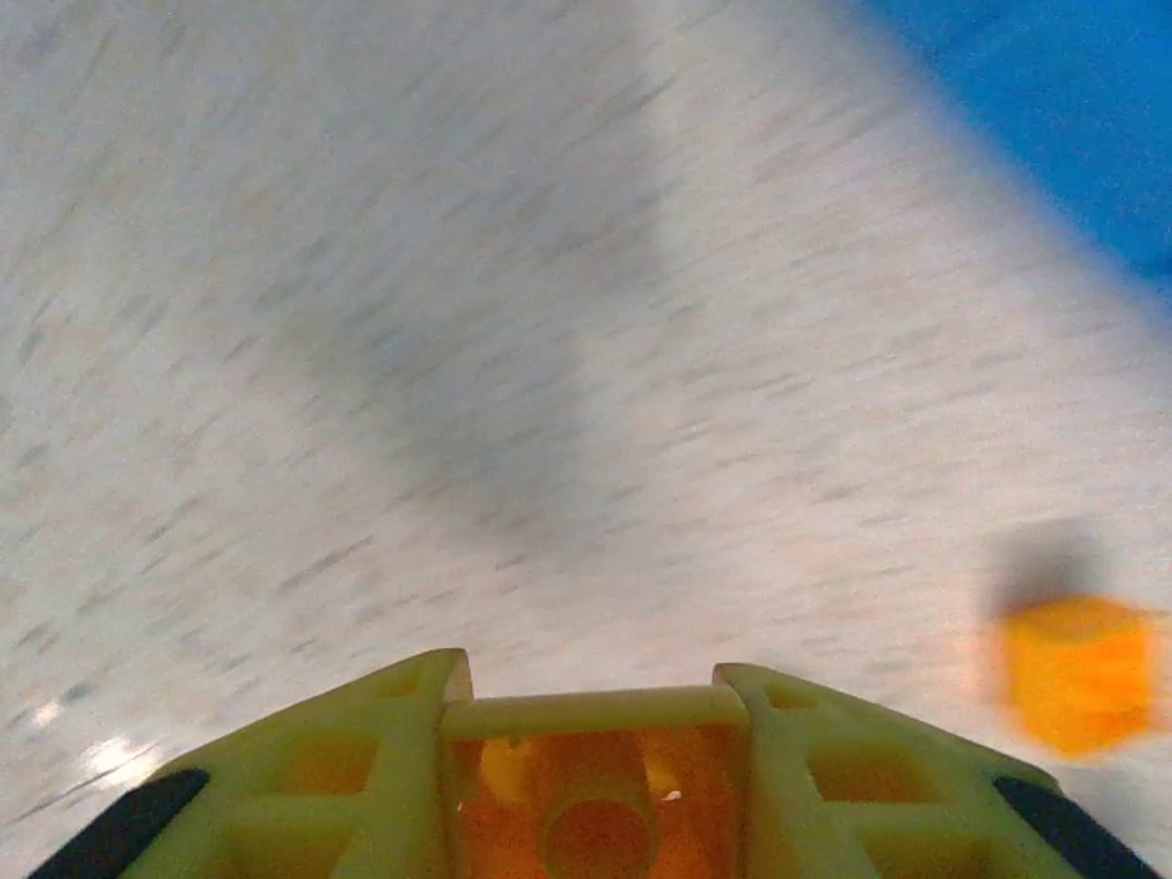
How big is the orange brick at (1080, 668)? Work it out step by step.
Physical span ≈ 4.1 cm
Edges: (1080, 596), (1080, 755)
Apparent span = 755 - 596 = 159 px
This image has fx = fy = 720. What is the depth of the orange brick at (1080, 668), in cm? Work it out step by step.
Distance from the camera = focal length · physical span / apparent span = 720 · 4.1 / 159 = 18.6 cm
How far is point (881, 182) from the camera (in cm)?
16.5
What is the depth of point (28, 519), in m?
0.125
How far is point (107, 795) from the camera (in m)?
0.133
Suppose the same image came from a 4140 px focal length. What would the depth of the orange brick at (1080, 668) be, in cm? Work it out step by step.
Distance from the camera = focal length · physical span / apparent span = 4140 · 4.1 / 159 = 106.8 cm
